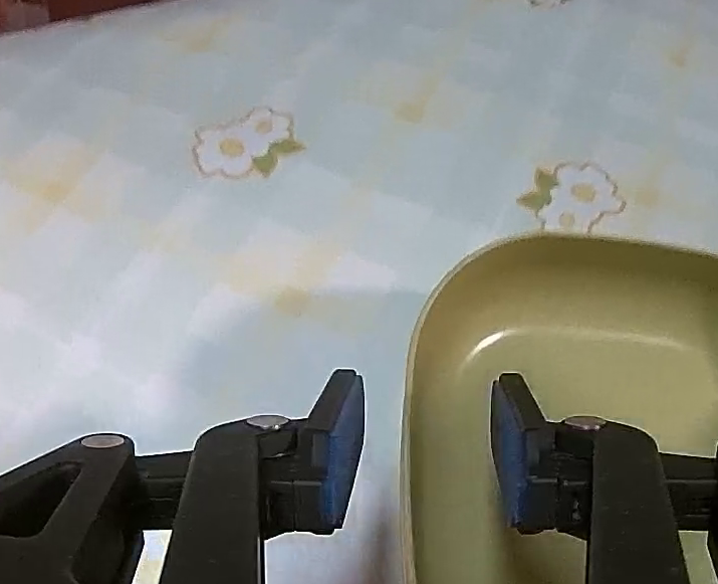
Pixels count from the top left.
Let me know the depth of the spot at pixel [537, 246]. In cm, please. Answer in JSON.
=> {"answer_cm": 19.8}
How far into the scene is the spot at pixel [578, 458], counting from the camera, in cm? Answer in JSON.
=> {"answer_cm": 9.9}
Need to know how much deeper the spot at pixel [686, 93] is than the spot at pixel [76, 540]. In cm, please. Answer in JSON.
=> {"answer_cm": 25.7}
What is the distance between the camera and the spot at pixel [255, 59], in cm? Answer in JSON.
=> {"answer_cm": 32.4}
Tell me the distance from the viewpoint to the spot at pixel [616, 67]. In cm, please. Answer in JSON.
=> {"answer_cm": 33.9}
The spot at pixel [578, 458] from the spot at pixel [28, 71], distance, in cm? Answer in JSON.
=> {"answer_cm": 30.7}
